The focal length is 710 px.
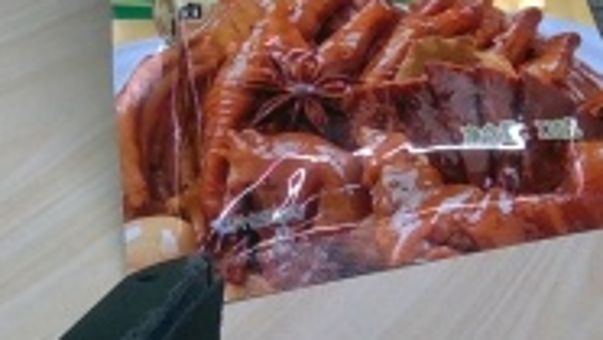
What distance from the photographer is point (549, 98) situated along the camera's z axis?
0.723 ft

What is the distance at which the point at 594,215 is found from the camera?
202 millimetres

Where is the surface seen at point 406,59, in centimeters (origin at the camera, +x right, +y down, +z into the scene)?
(3.3, -3.4, 22.1)

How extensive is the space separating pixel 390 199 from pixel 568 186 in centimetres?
5.5

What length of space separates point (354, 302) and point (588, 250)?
0.233ft

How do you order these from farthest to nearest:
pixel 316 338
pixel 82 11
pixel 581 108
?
pixel 82 11 > pixel 581 108 > pixel 316 338

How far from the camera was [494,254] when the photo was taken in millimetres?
196

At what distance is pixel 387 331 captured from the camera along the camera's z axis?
179 millimetres

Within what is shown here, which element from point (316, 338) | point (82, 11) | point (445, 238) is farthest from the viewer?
point (82, 11)

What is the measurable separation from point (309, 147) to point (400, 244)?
0.038m

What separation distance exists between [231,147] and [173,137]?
17 millimetres

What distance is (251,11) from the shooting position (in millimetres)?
224

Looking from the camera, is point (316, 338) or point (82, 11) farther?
point (82, 11)

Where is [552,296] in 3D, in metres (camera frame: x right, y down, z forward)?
(0.069, 0.034, 0.184)

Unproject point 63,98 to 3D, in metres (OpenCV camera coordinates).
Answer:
(-0.078, -0.023, 0.256)

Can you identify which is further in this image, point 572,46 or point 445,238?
point 572,46

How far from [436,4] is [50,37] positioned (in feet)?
0.472

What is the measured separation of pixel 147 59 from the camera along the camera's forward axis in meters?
0.218

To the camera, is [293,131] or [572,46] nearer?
[293,131]

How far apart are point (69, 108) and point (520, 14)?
6.06 inches

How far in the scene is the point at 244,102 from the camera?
21.0 cm

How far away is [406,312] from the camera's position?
18.3 centimetres

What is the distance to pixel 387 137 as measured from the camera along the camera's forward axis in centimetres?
20.7
